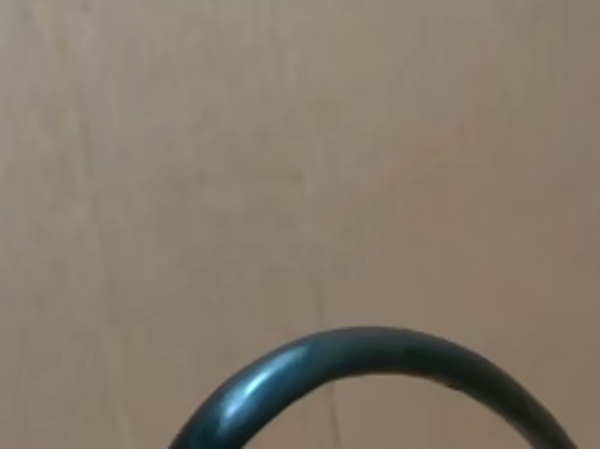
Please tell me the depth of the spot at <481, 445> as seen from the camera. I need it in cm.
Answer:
About 60.5cm from the camera.
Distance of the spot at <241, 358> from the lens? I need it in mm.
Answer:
Depth: 512mm.
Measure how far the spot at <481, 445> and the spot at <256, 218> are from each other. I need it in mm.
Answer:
Straight line: 239mm.
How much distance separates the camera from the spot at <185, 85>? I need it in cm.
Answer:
The camera is 47.4cm from the spot at <185, 85>.
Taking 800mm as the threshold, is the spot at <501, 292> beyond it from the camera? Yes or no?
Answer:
no
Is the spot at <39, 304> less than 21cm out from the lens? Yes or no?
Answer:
no
